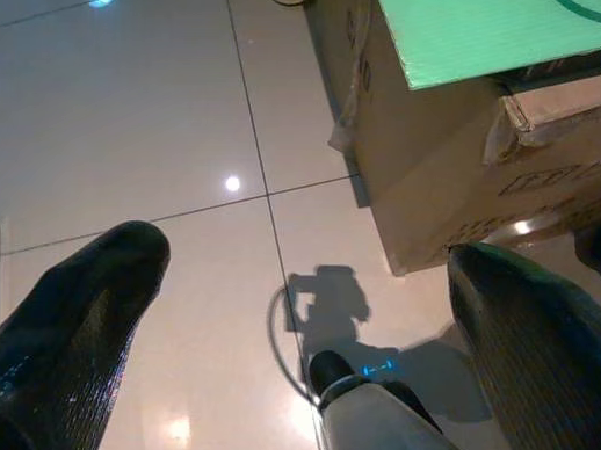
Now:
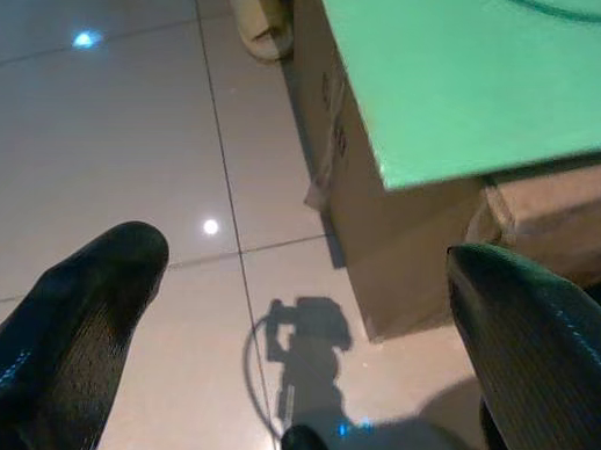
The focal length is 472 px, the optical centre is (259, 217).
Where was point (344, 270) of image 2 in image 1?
[367, 209]
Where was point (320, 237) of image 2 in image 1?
[345, 178]
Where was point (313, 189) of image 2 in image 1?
[338, 130]
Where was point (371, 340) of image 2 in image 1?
[394, 273]
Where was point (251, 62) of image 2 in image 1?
[273, 7]
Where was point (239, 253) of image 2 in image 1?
[266, 194]
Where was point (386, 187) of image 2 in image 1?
[412, 88]
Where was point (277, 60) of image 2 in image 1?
[300, 4]
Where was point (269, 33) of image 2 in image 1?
out of view
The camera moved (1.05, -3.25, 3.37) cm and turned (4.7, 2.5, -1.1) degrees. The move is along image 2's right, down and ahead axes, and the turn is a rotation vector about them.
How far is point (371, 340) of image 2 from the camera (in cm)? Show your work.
In image 1: (394, 273)
Lens distortion: small
Without the rotation = (394, 273) rotated by (-4.7, -2.5, 1.1) degrees = (372, 314)
Shift in y = 314 - 340 = -26 px
Pixels from centre = 314 - 217 = 97 px
Depth = (focal length × move down - pixels from centre × move ahead) / shift = (472 × (-3.25) - 97 × 3.37) / (-26) = (-1534 - 326.89) / (-26) = -1860.89 / (-26) = 71.6 cm
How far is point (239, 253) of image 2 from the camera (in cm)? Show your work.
In image 1: (266, 194)
Lens distortion: small
Without the rotation = (266, 194) rotated by (-4.7, -2.5, 1.1) degrees = (245, 233)
Shift in y = 233 - 253 = -20 px
Pixels from centre = 233 - 217 = 16 px
Depth = (focal length × move down - pixels from centre × move ahead) / shift = (472 × (-3.25) - 16 × 3.37) / (-20) = (-1534 - 53.92) / (-20) = -1587.92 / (-20) = 79.4 cm
